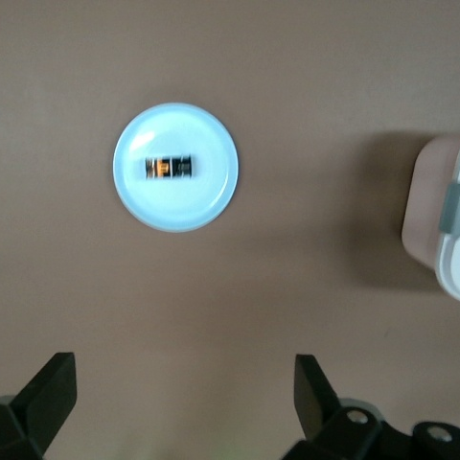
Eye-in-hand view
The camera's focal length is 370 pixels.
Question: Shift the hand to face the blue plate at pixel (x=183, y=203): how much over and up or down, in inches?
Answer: Left: 1.2 inches, then up: 2.9 inches

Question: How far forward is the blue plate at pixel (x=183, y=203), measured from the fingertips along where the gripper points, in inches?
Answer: Approximately 16.5 inches

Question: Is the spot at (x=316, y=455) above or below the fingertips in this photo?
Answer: Below

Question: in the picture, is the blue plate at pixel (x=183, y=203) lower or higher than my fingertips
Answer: Higher

